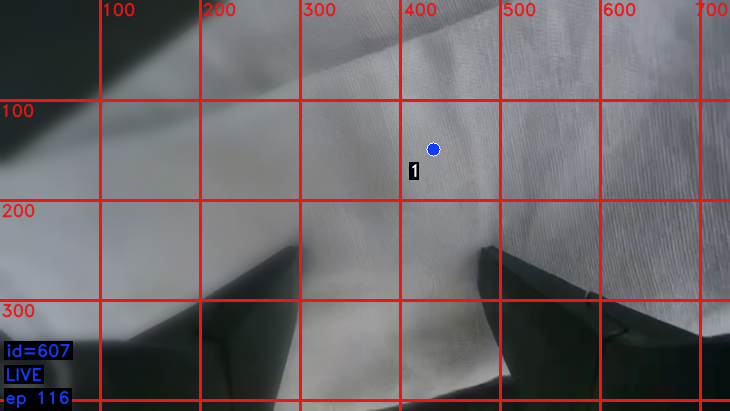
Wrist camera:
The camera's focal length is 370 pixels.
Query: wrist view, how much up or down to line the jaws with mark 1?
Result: Up: 3.6 cm.
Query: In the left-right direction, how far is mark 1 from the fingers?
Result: Right: 0.7 cm.
